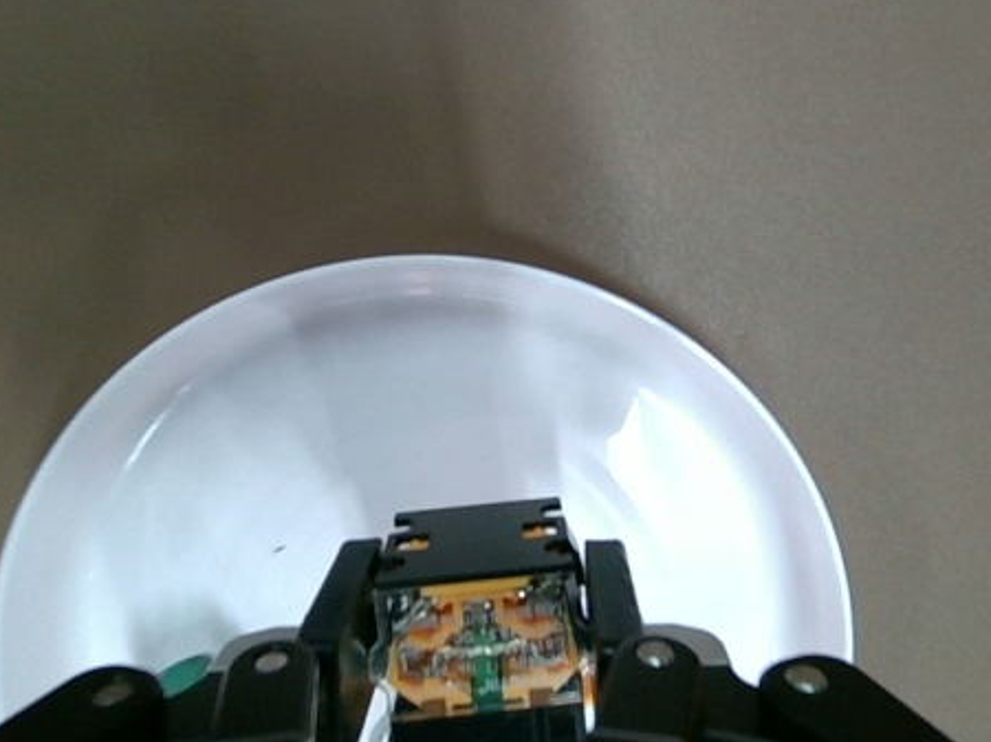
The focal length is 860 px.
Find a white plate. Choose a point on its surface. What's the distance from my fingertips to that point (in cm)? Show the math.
Where the fingertips would meet: at (481, 584), depth ~ 16.4 cm
White plate: at (340, 397), depth ~ 18.1 cm
Forward = object depth - fingertip depth = 18.1 - 16.4 = 1.7 cm
Right of the fingertips ~ -3.1 cm
Down from the fingertips ~ -3.4 cm
Distance = sqrt(forward**2 + right**2 + down**2) = sqrt(1.7**2 + (-3.1)**2 + (-3.4)**2) = 4.9 cm
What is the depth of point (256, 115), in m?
0.179
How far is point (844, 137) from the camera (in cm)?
18.7
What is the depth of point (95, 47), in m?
0.176
